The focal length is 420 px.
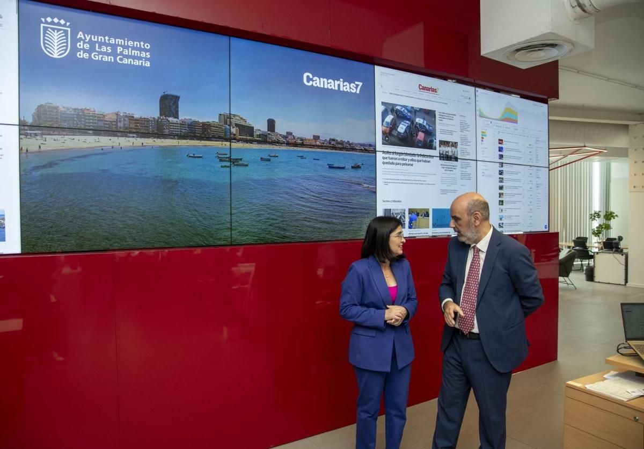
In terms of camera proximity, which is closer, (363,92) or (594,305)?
(363,92)

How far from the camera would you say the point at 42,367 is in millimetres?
2389

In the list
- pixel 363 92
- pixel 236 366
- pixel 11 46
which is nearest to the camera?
pixel 11 46

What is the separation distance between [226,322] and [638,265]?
41.5 feet

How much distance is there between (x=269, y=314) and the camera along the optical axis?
3.12 m

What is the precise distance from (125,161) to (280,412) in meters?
2.12

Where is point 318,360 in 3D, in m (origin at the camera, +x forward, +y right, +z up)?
(3.34, -0.03, -1.08)

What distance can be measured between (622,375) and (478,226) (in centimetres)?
138

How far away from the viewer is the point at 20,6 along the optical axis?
2.40 m

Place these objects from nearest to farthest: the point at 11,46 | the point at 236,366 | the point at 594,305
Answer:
1. the point at 11,46
2. the point at 236,366
3. the point at 594,305

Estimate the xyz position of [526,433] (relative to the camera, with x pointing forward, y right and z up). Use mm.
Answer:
(3420, 1669, -1709)

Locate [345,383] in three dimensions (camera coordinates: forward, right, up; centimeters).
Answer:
(348, 19, -132)

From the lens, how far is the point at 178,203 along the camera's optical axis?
2.86 meters

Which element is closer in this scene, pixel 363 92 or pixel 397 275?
pixel 397 275

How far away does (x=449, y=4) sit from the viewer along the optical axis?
13.6 ft

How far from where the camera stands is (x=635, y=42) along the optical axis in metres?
6.54

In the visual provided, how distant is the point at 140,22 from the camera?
273cm

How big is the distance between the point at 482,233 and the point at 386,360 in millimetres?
993

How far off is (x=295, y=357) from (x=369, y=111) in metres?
2.17

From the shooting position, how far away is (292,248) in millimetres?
3219

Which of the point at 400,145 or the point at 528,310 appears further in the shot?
the point at 400,145

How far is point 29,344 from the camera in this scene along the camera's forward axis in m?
2.36

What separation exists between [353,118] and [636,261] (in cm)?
1164
